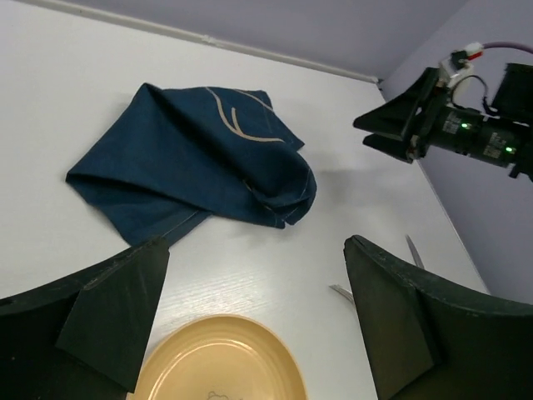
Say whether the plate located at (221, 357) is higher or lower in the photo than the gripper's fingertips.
In the photo, the plate located at (221, 357) appears lower than the gripper's fingertips.

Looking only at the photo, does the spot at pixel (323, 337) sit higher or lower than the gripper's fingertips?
In the photo, the spot at pixel (323, 337) appears lower than the gripper's fingertips.

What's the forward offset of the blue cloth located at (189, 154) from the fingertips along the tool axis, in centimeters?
26.1 cm or so.

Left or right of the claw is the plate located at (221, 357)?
Left, judging by the image.

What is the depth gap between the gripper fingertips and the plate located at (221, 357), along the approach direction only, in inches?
Roughly 0.5 in ahead of the tips.

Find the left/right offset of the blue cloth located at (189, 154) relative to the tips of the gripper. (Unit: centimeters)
About 10.4 cm left, I think.

